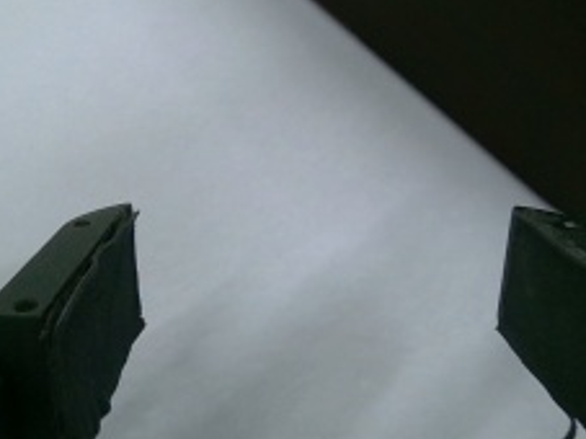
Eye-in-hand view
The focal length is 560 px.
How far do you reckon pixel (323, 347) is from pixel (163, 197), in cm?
About 5 cm, straight-line.
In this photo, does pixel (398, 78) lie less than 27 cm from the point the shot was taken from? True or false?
true
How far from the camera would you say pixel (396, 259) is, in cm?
Around 14 cm.
